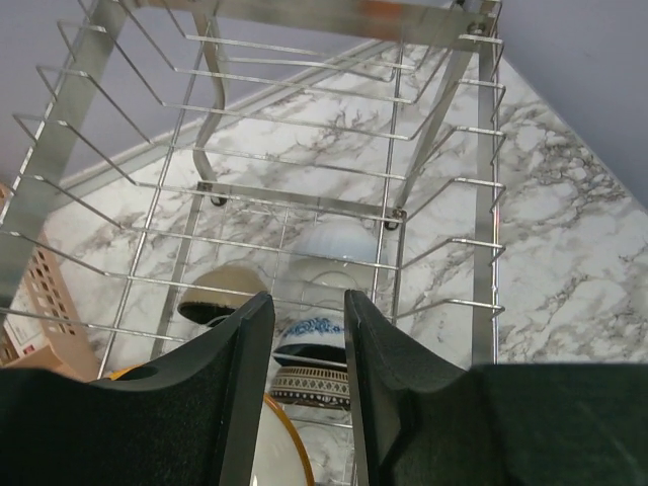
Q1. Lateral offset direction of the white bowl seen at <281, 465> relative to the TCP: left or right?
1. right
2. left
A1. 2. left

